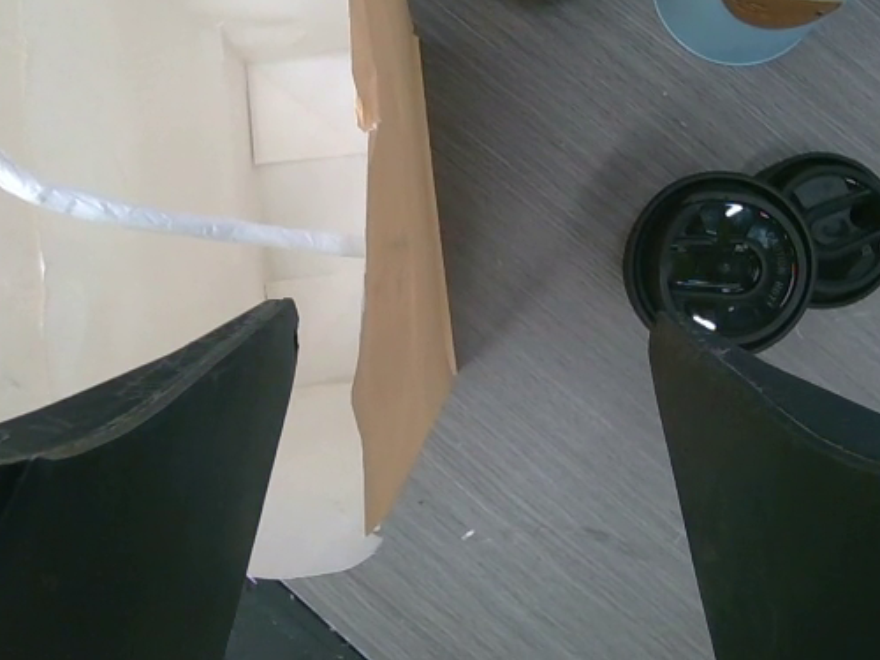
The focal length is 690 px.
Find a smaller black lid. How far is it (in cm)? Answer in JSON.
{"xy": [850, 212], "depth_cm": 37.6}
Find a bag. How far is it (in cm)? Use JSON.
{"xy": [166, 18], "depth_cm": 31.7}
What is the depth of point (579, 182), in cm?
42.2
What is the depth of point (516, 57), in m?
0.43
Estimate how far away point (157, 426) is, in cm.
8.7
